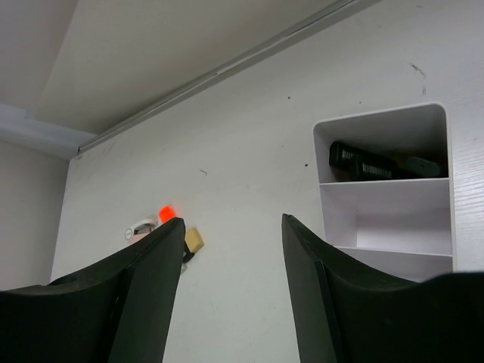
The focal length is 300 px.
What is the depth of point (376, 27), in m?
0.384
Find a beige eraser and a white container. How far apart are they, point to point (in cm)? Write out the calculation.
Beige eraser: pixel (193, 241), depth ≈ 45.9 cm
White container: pixel (392, 224), depth ≈ 31.2 cm
Difference across the image ≈ 23.6 cm
Depth difference = 45.9 - 31.2 = 14.7 cm
Distance = √(difference across the image² + depth difference²) = √(23.6² + 14.7²) = 27.8 cm
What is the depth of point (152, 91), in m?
0.642
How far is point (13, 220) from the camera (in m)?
0.746
